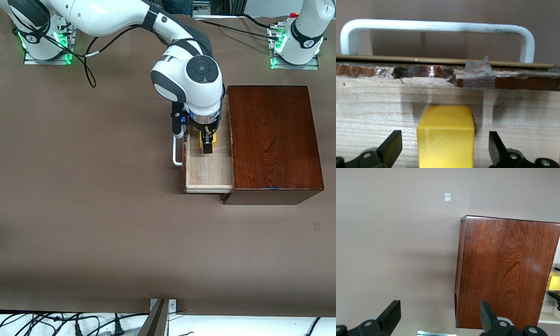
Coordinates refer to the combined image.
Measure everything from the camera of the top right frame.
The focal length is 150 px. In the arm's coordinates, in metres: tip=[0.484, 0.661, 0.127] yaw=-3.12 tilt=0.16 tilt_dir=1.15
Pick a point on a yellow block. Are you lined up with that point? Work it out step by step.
Yellow block: at (445, 137)
Where the gripper would land: (446, 134)
Gap right in the image ≈ 0.004 m
Gap up in the image ≈ 0.020 m (as if seen from straight overhead; perspective puts the point's pixel below the landing spot)
Image right, in the arm's axes = (cos(yaw), sin(yaw)) = (cos(-3.12), sin(-3.12)) = (-1.000, -0.022)
Image up, in the arm's axes = (-sin(yaw), cos(yaw)) = (0.022, -1.000)
Move = gap right × image right + gap up × image up = 0.004 × (-1.000, -0.022) + 0.020 × (0.022, -1.000) = (-0.004, -0.020) m
New position = tip + move = (0.484, 0.661) + (-0.004, -0.020) = (0.480, 0.641) m
Length of the move = √((-0.004)² + (-0.020)²) = 0.02040 m
Lined up (within 0.02 m)? 0.02040 ≥ 0.02, so no
